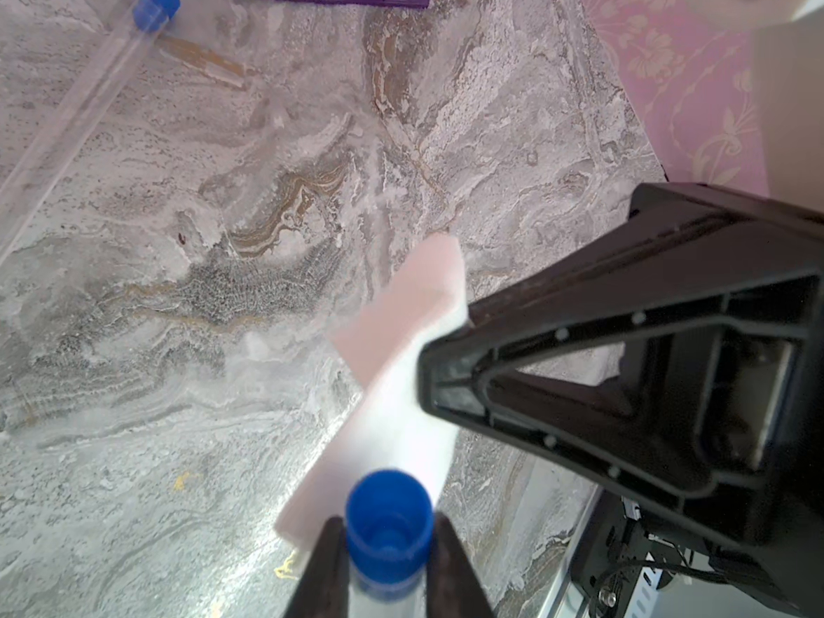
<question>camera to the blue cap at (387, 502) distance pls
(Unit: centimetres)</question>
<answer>Approx. 9 centimetres</answer>
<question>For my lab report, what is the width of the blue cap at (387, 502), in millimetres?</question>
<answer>Approx. 15 millimetres</answer>
